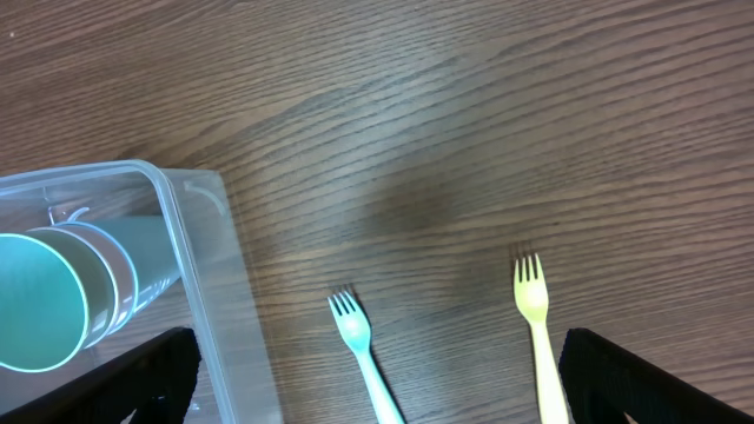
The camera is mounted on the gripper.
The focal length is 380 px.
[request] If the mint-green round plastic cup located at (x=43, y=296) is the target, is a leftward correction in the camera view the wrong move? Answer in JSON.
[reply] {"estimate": "no"}
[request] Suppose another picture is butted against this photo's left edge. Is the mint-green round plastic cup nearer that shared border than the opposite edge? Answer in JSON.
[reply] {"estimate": "yes"}
